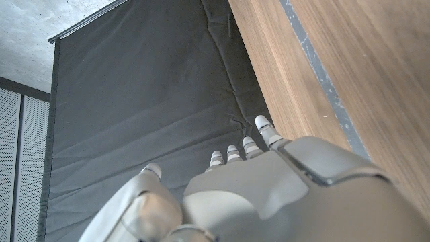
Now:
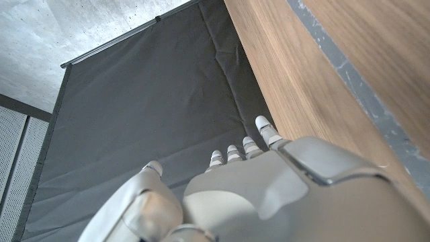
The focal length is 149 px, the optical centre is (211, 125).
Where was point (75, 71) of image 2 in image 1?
[65, 46]
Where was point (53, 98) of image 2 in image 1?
[44, 75]
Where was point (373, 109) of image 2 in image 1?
[321, 76]
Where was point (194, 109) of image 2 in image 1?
[189, 82]
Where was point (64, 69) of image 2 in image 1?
[52, 44]
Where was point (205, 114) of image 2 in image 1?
[199, 86]
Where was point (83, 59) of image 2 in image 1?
[71, 33]
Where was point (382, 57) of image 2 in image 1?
[325, 36]
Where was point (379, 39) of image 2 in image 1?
[324, 22]
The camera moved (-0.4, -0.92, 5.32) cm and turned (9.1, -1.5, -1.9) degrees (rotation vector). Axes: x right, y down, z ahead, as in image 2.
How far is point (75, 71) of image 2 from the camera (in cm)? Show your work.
Match in image 1: (65, 46)
Lens distortion: small, but non-square pixels can throw off triangulation
Depth by eye ~ 75.8 cm
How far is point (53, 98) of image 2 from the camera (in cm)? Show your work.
Match in image 1: (44, 75)
Lens distortion: small, but non-square pixels can throw off triangulation
Depth by eye ~ 109.0 cm
